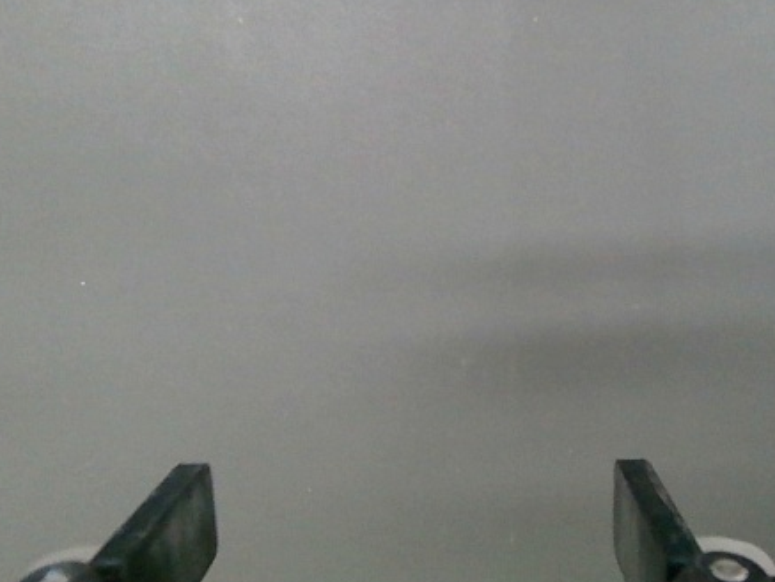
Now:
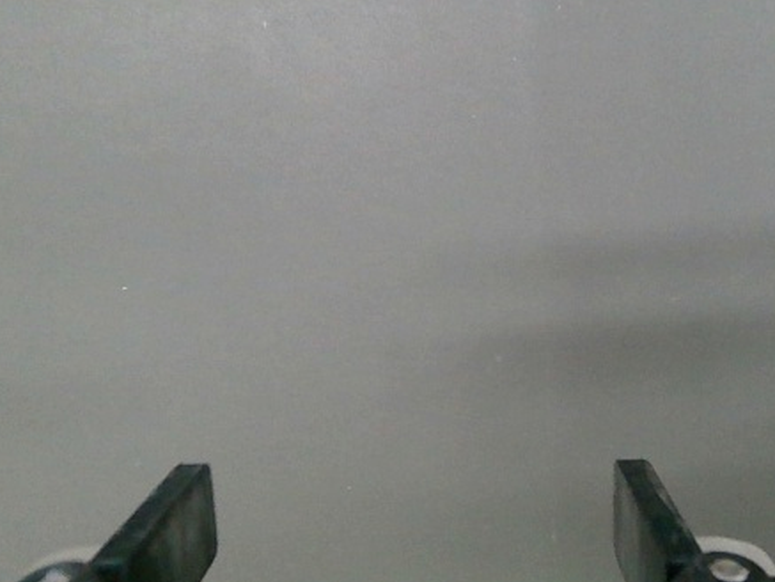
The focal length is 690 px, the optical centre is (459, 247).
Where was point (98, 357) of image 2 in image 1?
[52, 353]
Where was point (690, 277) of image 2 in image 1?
[652, 286]
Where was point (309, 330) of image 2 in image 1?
[274, 330]
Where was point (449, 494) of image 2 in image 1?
[410, 496]
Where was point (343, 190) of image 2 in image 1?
[314, 190]
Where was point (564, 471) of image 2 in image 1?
[524, 473]
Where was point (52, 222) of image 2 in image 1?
[8, 212]
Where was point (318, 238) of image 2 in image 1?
[287, 237]
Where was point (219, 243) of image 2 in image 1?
[184, 240]
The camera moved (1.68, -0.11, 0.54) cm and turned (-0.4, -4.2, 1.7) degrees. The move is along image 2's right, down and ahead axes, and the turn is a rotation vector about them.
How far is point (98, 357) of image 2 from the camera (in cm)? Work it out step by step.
Same point in image 1: (52, 353)
Lens distortion: small
Corrected for the turn = (52, 353) rotated by (0.4, 4.2, -1.7) degrees = (121, 355)
Disparity in x = 121 − 98 = 23 px
Pixels from centre = 121 − 459 = -338 px
Depth = (focal length × move right − pixels from centre × move ahead) ÷ disparity = (690 × 1.68 − (-338) × 0.54) ÷ 23 = (1159.2 − (-182.52)) ÷ 23 = 1341.72 ÷ 23 = 58.3 cm
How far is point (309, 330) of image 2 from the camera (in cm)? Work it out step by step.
Same point in image 1: (274, 330)
Lens distortion: small
Corrected for the turn = (274, 330) rotated by (0.4, 4.2, -1.7) degrees = (330, 328)
Disparity in x = 330 − 309 = 21 px
Pixels from centre = 330 − 459 = -129 px
Depth = (focal length × move right − pixels from centre × move ahead) ÷ disparity = (690 × 1.68 − (-129) × 0.54) ÷ 21 = (1159.2 − (-69.66)) ÷ 21 = 1228.86 ÷ 21 = 58.5 cm
